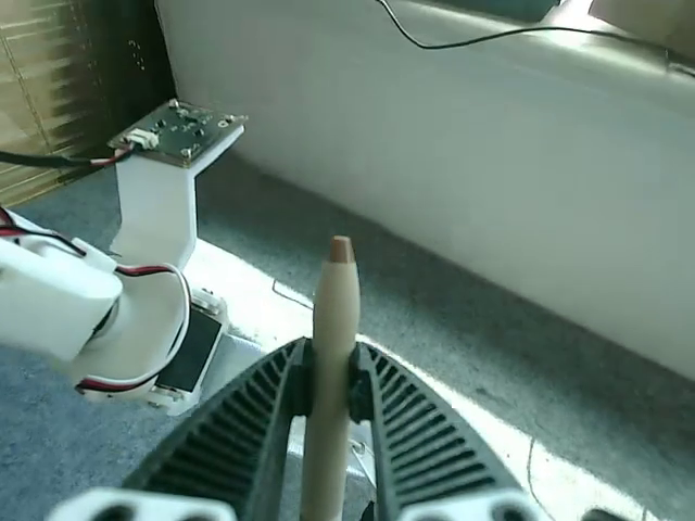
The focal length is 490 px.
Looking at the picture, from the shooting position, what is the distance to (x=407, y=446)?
90 mm

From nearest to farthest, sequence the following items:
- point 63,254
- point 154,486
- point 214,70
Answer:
point 154,486, point 63,254, point 214,70

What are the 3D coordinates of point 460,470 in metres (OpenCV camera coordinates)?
(0.017, 0.036, 0.084)

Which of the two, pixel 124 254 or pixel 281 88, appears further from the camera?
pixel 281 88

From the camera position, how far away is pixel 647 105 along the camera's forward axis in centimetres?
34.8

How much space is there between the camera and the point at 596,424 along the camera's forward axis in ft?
1.447

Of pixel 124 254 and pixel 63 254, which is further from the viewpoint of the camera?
pixel 124 254

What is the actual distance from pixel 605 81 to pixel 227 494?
0.376 metres

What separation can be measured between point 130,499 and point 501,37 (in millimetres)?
396

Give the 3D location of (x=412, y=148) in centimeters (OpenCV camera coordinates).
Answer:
(5.6, -12.2, 52.8)

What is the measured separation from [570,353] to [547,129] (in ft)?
0.740

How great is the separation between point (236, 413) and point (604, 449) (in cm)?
42.4

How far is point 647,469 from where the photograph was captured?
0.413 meters

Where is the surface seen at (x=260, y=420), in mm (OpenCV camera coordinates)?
(-20, 32, 97)

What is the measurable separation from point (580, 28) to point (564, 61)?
0.085 feet

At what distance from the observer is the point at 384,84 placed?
50.1cm

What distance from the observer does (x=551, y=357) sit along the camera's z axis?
49.2cm

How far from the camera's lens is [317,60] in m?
0.537

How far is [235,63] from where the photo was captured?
0.626m

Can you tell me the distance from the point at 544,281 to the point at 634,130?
190mm

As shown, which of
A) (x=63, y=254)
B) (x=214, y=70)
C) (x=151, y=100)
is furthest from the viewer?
(x=151, y=100)

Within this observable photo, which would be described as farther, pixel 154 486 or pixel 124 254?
pixel 124 254

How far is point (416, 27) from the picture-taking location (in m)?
0.409
